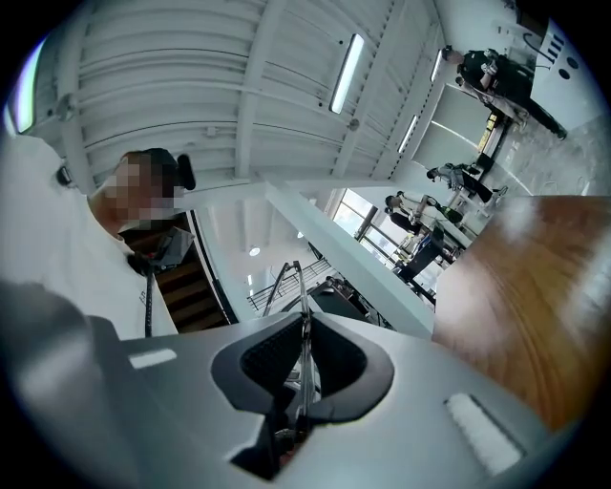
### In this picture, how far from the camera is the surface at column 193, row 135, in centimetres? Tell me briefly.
From the lens, the surface at column 193, row 135 is about 102.5 centimetres away.

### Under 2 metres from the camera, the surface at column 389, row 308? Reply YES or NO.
YES

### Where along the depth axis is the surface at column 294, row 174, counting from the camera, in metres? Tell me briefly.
The surface at column 294, row 174 has a depth from the camera of 2.135 metres.

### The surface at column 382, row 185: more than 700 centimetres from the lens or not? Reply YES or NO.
NO

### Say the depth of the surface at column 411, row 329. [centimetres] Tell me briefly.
The surface at column 411, row 329 appears at a camera distance of 82.5 centimetres.

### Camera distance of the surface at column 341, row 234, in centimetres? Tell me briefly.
The camera is separated from the surface at column 341, row 234 by 124.2 centimetres.

